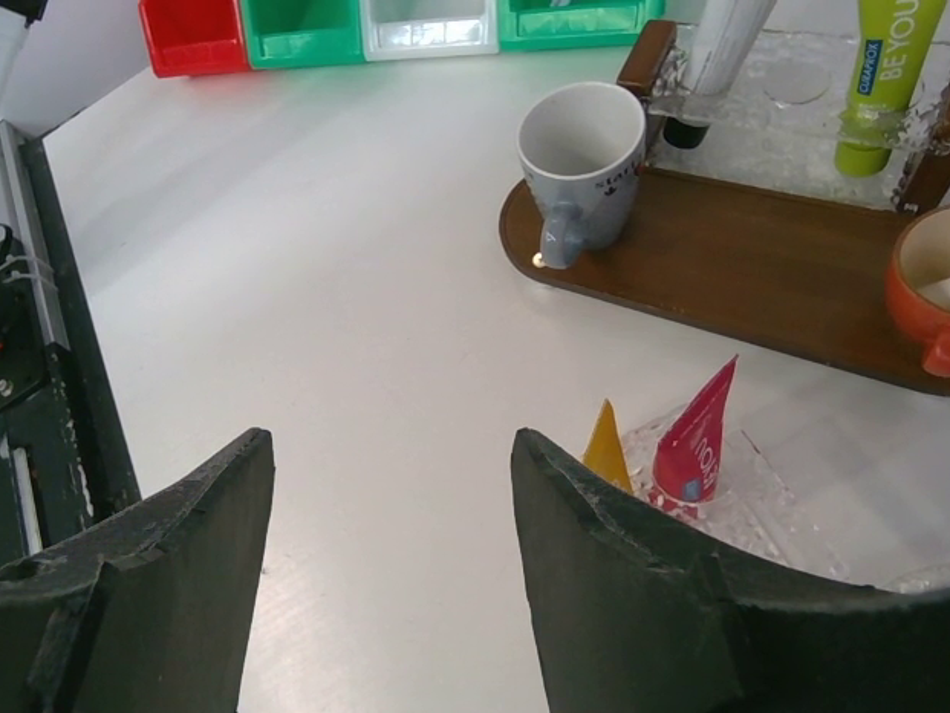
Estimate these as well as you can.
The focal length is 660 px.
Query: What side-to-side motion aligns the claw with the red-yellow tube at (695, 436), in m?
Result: Looks like 0.117 metres to the right.
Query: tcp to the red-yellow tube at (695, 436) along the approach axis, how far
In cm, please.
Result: 5.9 centimetres along the approach axis.
